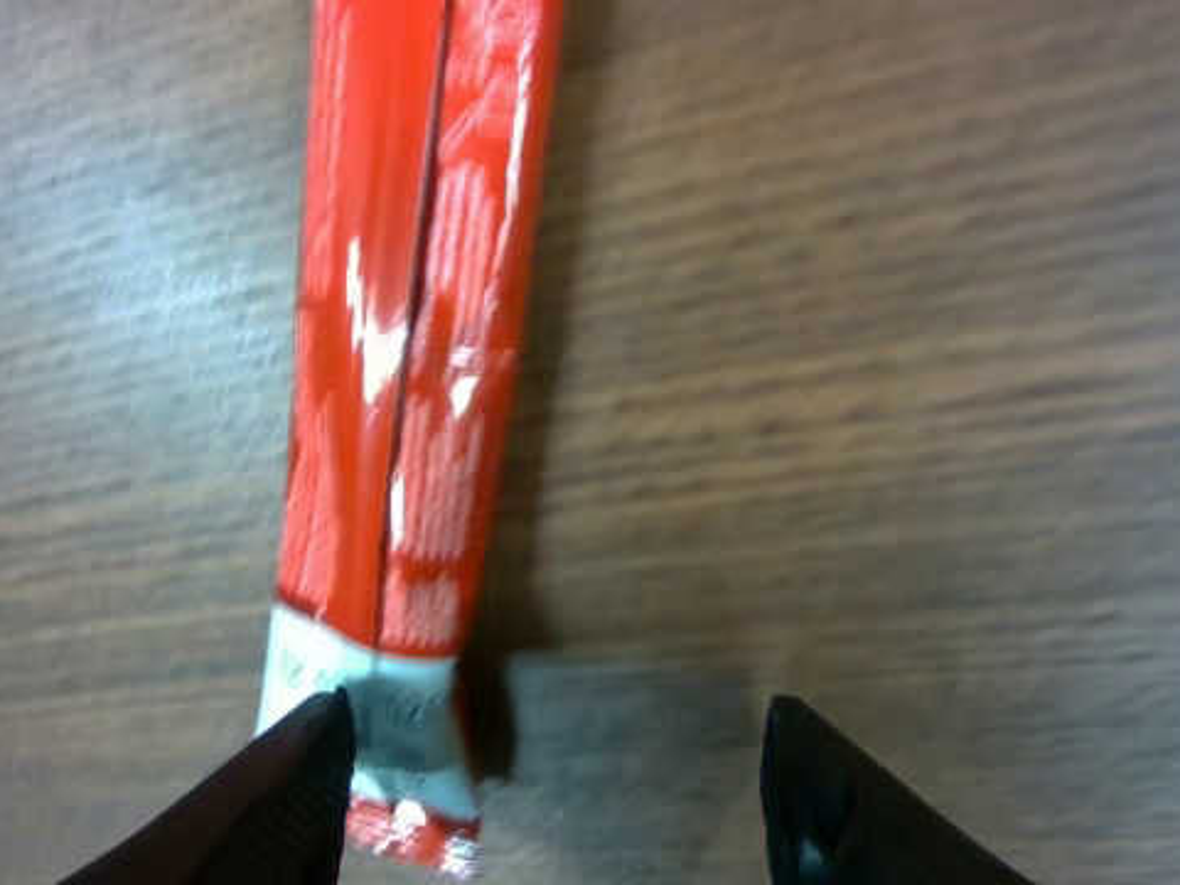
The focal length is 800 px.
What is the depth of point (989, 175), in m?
0.086
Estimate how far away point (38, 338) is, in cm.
11.3
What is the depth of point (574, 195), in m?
0.095
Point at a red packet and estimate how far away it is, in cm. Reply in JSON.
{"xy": [433, 70], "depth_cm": 8.2}
